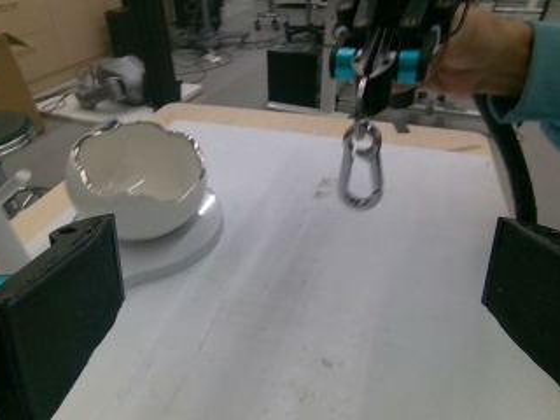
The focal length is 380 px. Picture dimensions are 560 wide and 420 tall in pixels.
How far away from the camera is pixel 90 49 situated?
2747mm

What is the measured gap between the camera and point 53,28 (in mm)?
2436

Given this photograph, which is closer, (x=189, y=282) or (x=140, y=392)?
(x=140, y=392)

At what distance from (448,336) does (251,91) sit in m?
2.313

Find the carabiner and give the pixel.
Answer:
(361,165)

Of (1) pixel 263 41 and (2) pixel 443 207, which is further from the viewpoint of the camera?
(1) pixel 263 41

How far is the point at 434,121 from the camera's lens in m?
2.077

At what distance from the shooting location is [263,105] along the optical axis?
2.261 metres

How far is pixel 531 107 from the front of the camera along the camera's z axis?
28.0cm

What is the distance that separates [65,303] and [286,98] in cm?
225.6

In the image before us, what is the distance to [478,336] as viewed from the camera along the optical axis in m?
0.315

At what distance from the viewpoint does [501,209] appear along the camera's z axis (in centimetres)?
45.4

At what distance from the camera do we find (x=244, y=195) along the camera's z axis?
18.73 inches

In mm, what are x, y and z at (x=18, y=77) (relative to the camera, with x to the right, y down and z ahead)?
(-1343, -678, 1879)

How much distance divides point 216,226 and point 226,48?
3.176 metres

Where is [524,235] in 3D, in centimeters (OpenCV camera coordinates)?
(5.1, 0.5, 8.2)

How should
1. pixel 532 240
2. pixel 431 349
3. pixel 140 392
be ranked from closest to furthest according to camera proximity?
pixel 532 240, pixel 140 392, pixel 431 349

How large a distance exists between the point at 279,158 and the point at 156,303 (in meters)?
0.284
